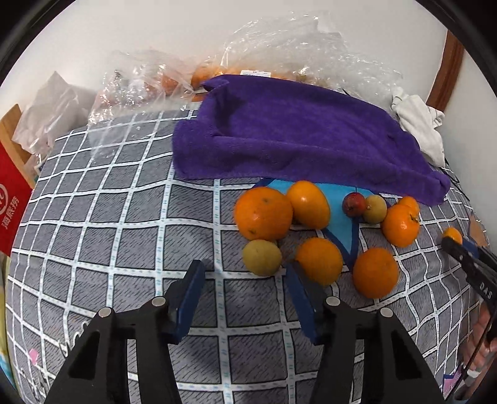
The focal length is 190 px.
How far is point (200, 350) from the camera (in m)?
0.093
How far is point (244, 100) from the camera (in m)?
0.257
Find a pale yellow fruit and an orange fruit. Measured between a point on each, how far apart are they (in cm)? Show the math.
Pale yellow fruit: at (261, 255), depth ~ 11.6 cm
Orange fruit: at (263, 213), depth ~ 12.4 cm
Difference across the image ~ 2.6 cm
Depth difference = 12.4 - 11.6 = 0.8 cm
Distance = sqrt(difference across the image**2 + depth difference**2) = sqrt(2.6**2 + 0.8**2) = 2.7 cm
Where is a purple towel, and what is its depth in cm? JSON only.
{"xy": [254, 126], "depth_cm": 21.6}
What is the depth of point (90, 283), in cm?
10.6
